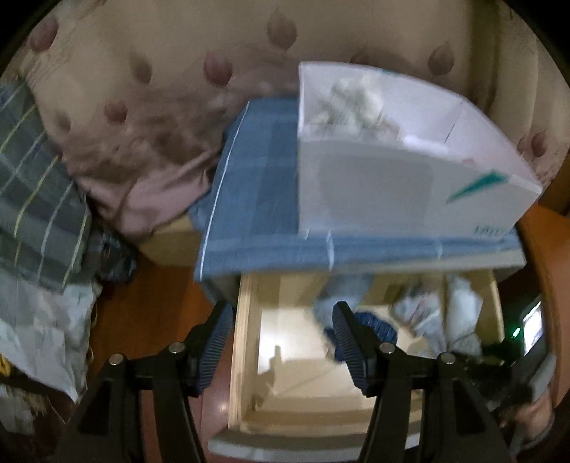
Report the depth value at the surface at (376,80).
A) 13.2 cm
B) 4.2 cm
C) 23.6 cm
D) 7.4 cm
C) 23.6 cm

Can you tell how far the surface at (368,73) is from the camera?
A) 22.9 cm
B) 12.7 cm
A) 22.9 cm

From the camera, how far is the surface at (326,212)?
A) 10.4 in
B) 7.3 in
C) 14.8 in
B) 7.3 in

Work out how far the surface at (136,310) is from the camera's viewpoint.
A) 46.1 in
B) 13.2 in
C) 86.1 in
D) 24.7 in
D) 24.7 in

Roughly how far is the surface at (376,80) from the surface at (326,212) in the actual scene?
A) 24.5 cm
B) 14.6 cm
A) 24.5 cm

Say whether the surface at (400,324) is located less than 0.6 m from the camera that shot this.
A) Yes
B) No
A) Yes

